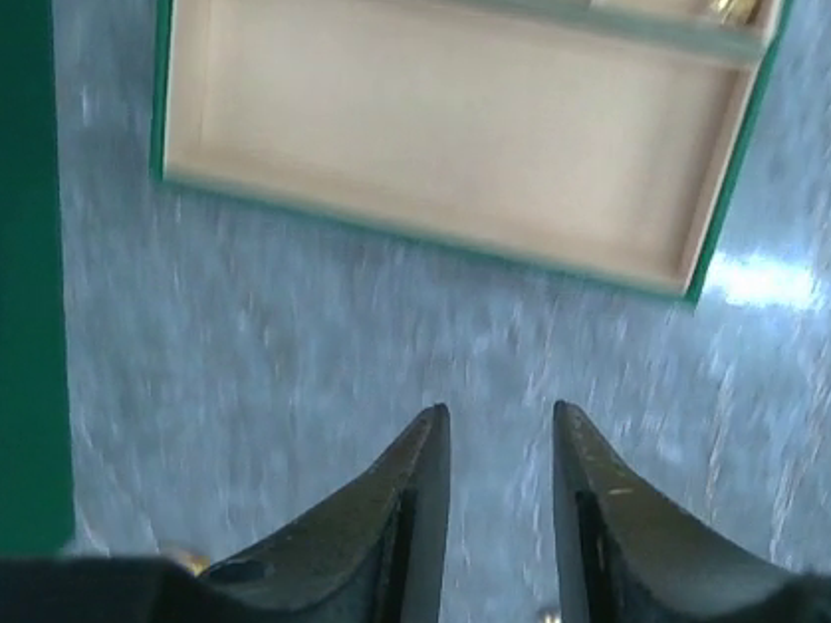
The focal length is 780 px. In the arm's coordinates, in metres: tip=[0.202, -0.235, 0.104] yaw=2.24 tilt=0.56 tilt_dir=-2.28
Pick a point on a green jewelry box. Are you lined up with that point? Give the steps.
Green jewelry box: at (492, 48)
Where the gripper would land: (539, 282)
Offset right in the image ≈ -0.012 m
Offset up in the image ≈ 0.068 m
Image right, in the arm's axes = (cos(yaw), sin(yaw)) = (cos(2.24), sin(2.24)) = (-0.620, 0.784)
Image up, in the arm's axes = (-sin(yaw), cos(yaw)) = (-0.784, -0.620)
Move = offset right × image right + offset up × image up = -0.012 × (-0.620, 0.784) + 0.068 × (-0.784, -0.620) = (-0.046, -0.052) m
Goal = tip + move = (0.202, -0.235) + (-0.046, -0.052) = (0.156, -0.287) m
Distance to move = √((-0.046)² + (-0.052)²) = 0.069 m
Lined up (within 0.02 m)? 0.069 ≥ 0.02, so no
